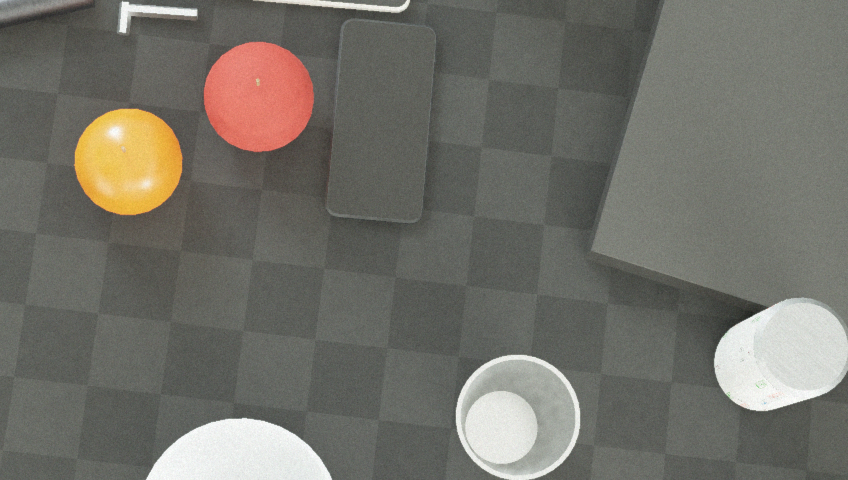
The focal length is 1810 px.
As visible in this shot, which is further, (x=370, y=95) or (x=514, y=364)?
(x=370, y=95)

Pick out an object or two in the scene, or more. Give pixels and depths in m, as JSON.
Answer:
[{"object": "phone", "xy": [381, 121], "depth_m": 1.309}, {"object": "hex key", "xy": [151, 12], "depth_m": 1.311}]

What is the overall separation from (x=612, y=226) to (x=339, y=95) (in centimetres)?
21.9

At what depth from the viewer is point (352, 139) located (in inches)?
51.38

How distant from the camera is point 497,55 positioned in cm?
133.2

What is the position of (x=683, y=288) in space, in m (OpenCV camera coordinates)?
(0.188, 0.035, 1.306)

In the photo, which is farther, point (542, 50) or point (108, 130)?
point (542, 50)

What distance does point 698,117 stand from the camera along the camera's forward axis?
1298 millimetres

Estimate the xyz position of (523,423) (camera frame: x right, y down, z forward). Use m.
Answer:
(0.071, 0.130, 1.283)

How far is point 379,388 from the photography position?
128.4 centimetres

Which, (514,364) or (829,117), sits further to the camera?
(829,117)

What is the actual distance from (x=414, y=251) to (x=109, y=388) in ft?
0.778

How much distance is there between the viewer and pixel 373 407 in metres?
1.282

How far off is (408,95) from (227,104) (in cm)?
14.2

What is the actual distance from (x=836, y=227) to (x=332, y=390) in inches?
14.88

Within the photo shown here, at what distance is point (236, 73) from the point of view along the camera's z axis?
124.5 cm

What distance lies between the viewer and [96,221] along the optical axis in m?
1.290

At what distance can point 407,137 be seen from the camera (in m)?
1.308
